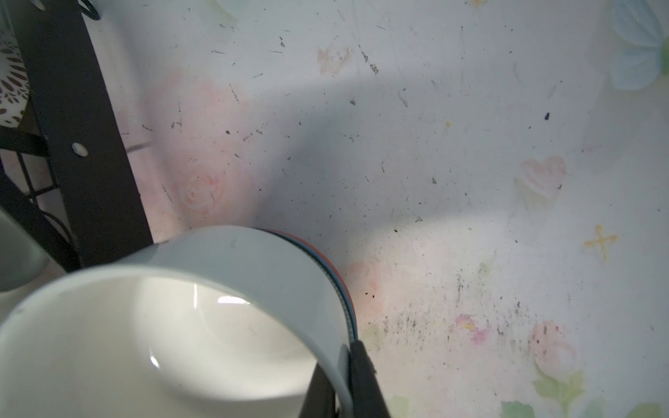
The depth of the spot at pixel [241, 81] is 20.1 centimeters.
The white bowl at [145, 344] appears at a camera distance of 10.5 centimeters.
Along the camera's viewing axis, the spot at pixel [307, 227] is 19.5 centimeters out.
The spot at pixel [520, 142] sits 19.4 centimeters from the camera.
